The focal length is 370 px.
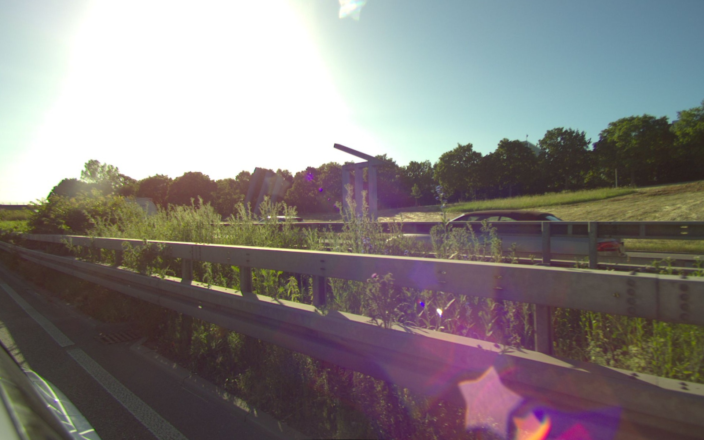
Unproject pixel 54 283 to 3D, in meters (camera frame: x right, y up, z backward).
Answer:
(-6.47, -1.39, -8.12)

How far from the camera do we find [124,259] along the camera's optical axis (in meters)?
5.90

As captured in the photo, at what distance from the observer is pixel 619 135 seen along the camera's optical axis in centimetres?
6301

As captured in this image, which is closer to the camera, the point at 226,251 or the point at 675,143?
the point at 226,251

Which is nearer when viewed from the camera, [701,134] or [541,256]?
[541,256]

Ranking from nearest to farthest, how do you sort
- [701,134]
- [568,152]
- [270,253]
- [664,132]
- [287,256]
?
[287,256], [270,253], [701,134], [664,132], [568,152]

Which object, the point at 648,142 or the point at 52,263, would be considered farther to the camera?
the point at 648,142

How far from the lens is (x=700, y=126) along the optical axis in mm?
53528

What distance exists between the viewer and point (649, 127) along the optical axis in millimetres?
62082

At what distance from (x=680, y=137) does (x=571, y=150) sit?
17.7 meters

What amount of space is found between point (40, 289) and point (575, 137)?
282 ft

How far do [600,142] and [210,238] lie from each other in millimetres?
81675

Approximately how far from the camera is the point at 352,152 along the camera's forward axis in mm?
62649

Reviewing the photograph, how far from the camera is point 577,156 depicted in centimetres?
7249

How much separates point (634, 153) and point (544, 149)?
16069mm

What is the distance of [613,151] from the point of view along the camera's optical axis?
67.8m

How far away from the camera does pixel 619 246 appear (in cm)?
523

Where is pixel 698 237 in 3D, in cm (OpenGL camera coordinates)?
(337, -18, -350)

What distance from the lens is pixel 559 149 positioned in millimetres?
73598

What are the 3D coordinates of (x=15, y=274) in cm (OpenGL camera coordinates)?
(-966, -158, -1068)

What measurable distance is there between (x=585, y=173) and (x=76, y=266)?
89.7 meters

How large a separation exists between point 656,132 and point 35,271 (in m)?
79.9

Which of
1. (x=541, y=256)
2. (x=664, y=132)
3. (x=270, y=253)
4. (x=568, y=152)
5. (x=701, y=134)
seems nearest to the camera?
(x=541, y=256)
